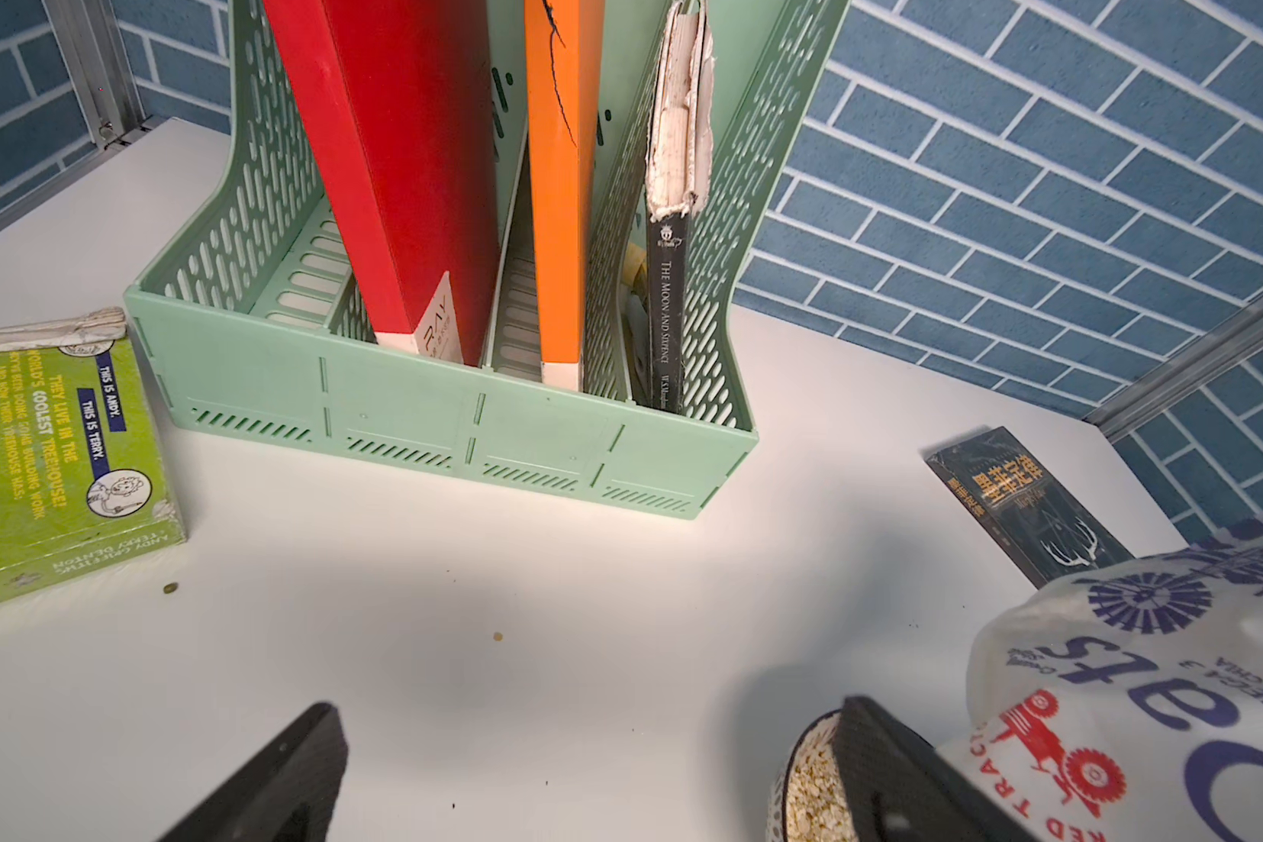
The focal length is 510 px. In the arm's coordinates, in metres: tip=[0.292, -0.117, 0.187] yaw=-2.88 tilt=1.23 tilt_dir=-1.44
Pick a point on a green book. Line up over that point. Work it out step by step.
Green book: pixel (19, 468)
Spot straight below the gripper: (451, 827)
Error right in the picture ≈ -0.214 m
Error up in the picture ≈ 0.113 m
Picture right, in the arm's axes = (cos(yaw), sin(yaw)) = (cos(-2.88), sin(-2.88)) = (-0.966, -0.259)
Picture up, in the arm's axes = (-sin(yaw), cos(yaw)) = (0.259, -0.966)
Move = error right * picture right + error up * picture up = -0.214 * (-0.966, -0.259) + 0.113 * (0.259, -0.966) = (0.236, -0.054) m
New position = tip + move = (0.292, -0.117) + (0.236, -0.054) = (0.528, -0.171) m
Length of the move = sqrt(0.236^2 + (-0.054)^2) = 0.242 m
Lined up before moving (within 0.02 m)? 0.242 >= 0.02, so no
